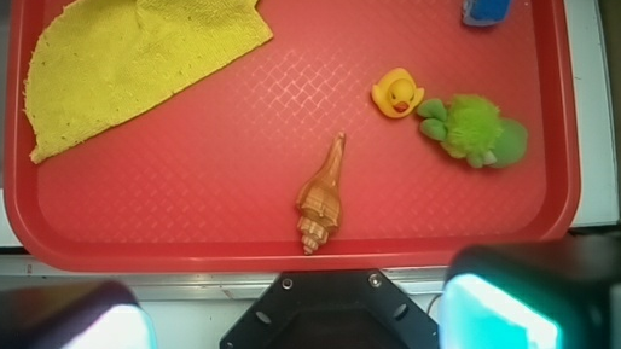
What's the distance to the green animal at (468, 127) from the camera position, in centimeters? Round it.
26 cm.
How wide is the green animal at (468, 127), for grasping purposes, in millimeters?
43 mm.
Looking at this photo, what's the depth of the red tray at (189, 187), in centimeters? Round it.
28 cm.
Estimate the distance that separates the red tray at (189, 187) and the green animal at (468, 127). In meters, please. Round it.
0.19 m.
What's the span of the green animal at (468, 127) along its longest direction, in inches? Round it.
3 in.
